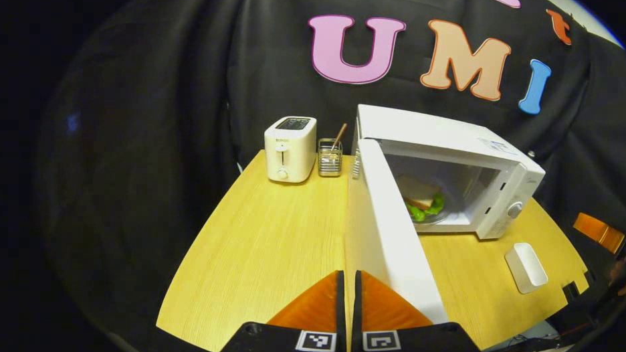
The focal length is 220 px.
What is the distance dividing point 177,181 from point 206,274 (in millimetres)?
346

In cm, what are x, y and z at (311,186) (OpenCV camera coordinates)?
(-0.5, 3.2, 59.0)

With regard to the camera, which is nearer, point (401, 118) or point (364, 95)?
point (401, 118)

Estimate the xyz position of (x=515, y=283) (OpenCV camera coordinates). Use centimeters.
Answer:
(42.2, 26.7, 24.0)

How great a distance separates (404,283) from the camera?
10.8cm

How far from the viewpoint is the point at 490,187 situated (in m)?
0.329

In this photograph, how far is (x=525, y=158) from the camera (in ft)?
0.912

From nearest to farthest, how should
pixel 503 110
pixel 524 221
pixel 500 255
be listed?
1. pixel 500 255
2. pixel 524 221
3. pixel 503 110

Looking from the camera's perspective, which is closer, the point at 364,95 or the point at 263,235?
the point at 263,235

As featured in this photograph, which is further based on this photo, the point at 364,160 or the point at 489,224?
the point at 489,224

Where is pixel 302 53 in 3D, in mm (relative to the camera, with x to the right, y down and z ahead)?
(-56, -478, 631)

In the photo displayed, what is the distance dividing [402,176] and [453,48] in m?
0.527

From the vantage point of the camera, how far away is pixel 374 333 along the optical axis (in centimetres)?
6.2

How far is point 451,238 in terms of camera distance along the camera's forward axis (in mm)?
398

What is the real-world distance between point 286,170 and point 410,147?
1.169ft

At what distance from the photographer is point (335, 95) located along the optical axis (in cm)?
69.6

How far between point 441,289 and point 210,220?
0.510 metres

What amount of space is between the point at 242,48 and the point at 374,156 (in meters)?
0.710

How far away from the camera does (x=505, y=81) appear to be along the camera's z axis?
18.05 inches

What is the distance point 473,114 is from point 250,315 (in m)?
0.899

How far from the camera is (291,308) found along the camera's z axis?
0.090 metres

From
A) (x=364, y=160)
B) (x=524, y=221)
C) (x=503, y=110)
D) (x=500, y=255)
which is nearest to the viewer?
(x=364, y=160)

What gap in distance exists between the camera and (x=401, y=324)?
0.069 m
